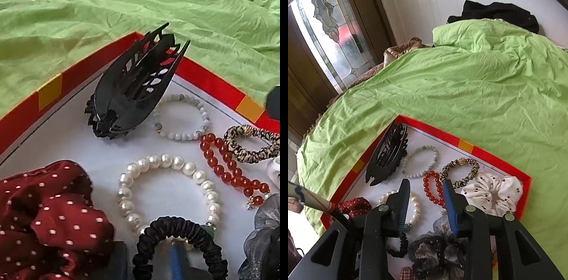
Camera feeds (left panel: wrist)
Does the gap between the lens and pixel (x=100, y=110) exceed 2.7in? True or false?
True
Pixel (x=197, y=168) closer than the dark red dotted scrunchie at (x=33, y=233)? True or false?
False
I need the actual distance from pixel (x=98, y=121) to pixel (x=168, y=253), not the on-screen one. Roughly is fine.
3in
Depth estimate for pixel (x=168, y=253), please. Roughly is fine.
5in
pixel (x=28, y=148) vs pixel (x=181, y=278), which is further away
Pixel (x=28, y=148)
